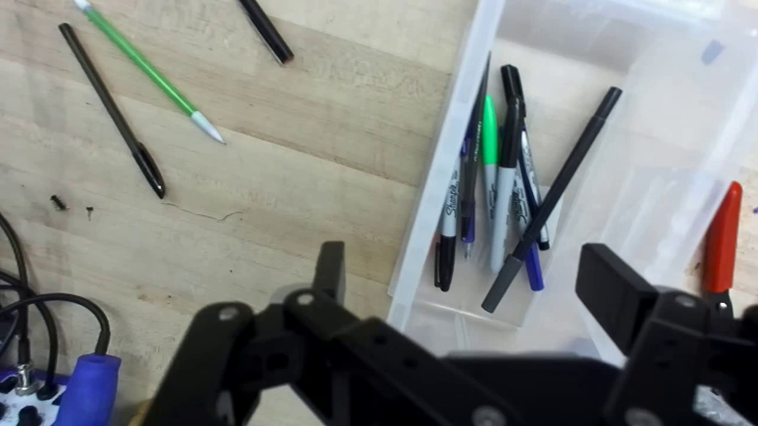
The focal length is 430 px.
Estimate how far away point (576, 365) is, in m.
0.095
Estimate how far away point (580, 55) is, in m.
0.310
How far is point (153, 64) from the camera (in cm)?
34.1
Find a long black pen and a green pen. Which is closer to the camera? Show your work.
Long black pen: at (140, 154), depth ≈ 35.7 cm
Green pen: at (490, 138), depth ≈ 31.8 cm
Depths: 31.8 < 35.7
Closer to the camera: green pen
